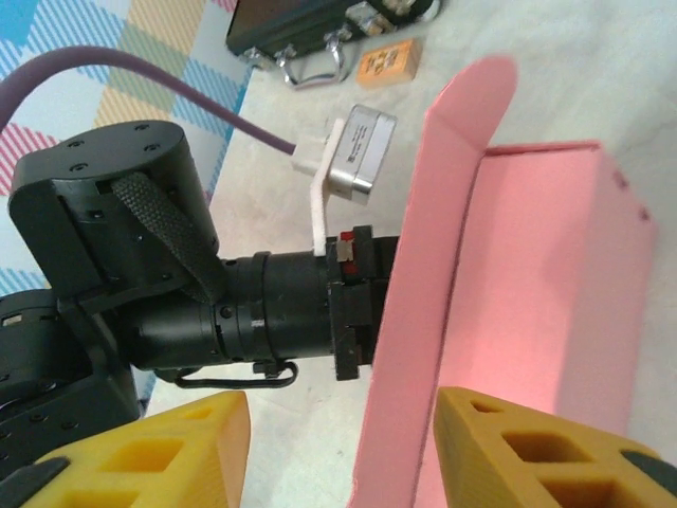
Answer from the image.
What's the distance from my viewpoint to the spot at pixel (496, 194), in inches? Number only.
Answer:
6.1
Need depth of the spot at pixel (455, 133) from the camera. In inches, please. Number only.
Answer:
5.7
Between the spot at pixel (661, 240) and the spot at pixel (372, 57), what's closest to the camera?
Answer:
spot at pixel (661, 240)
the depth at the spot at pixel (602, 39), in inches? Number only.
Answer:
9.4
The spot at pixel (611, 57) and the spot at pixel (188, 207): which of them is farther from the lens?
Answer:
spot at pixel (611, 57)
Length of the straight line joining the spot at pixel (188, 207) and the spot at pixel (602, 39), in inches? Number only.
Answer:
9.8
